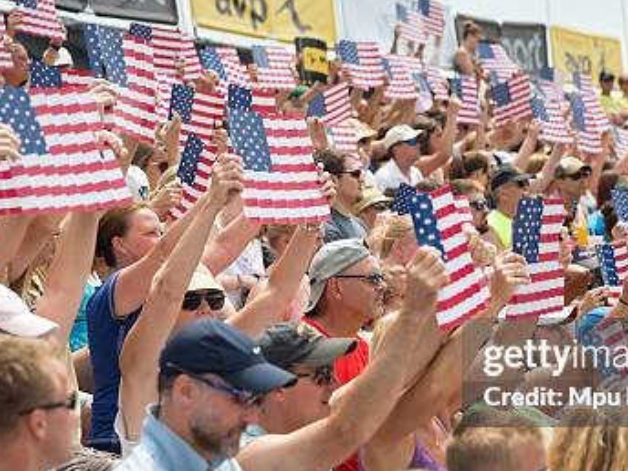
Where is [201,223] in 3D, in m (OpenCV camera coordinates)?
(-0.42, -0.04, 5.93)

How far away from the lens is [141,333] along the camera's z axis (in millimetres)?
5812

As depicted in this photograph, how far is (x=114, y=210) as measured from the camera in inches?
278

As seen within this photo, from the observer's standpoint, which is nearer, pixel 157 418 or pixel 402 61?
pixel 157 418

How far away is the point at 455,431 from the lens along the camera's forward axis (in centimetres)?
470

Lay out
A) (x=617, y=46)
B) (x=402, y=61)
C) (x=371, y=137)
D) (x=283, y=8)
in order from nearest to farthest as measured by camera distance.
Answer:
1. (x=371, y=137)
2. (x=402, y=61)
3. (x=283, y=8)
4. (x=617, y=46)

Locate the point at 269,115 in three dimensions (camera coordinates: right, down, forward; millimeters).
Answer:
(-209, -559, 7456)

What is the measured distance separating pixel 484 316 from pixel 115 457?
1475 mm

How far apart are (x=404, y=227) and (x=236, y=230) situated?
0.88 meters

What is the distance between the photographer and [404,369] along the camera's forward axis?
14.8 feet

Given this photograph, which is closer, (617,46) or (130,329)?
(130,329)

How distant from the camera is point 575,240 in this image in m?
13.0

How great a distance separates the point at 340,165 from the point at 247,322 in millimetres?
3838

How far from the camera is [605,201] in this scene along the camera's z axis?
15.0 metres

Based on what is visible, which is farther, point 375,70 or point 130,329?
point 375,70

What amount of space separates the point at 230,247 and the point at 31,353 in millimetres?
3682

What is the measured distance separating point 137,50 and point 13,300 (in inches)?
168

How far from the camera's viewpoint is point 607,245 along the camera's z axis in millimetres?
9491

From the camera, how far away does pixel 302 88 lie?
50.9 feet

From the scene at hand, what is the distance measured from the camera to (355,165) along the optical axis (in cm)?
1006

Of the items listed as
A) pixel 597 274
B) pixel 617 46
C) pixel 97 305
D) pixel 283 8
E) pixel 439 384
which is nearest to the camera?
pixel 439 384

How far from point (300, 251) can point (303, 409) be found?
131cm

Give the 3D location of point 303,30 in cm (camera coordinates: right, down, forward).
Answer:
(-14, -278, 2160)
